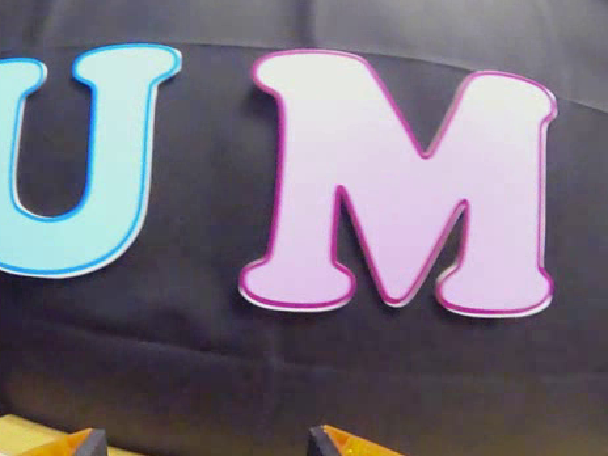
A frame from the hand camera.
Q1. Camera distance of the surface at <321, 275>? Answer in a sentence.
A1. The estimated depth of the surface at <321, 275> from the camera is 0.429m.

Q2. please estimate depth for the surface at <256, 226>
Answer in a sentence.
A2. Seen from the camera, the surface at <256, 226> lies at a depth of 0.430m.

Q3. How far does the surface at <381, 413> lie from the point of view of this shot? Answer in a sentence.
A3. In this image, the depth of the surface at <381, 413> is roughly 0.461m.

Q4. Has the surface at <228, 42> got more than 0.3m of space between it and the camera? Answer yes or no.
A4. Yes.

Q5. Depth of the surface at <266, 45> from the viewer? Answer in a sentence.
A5. Seen from the camera, the surface at <266, 45> lies at a depth of 0.432m.

Q6. Distance of the surface at <444, 440> from the lens? Answer in a sentence.
A6. The surface at <444, 440> sits 0.470m from the camera.

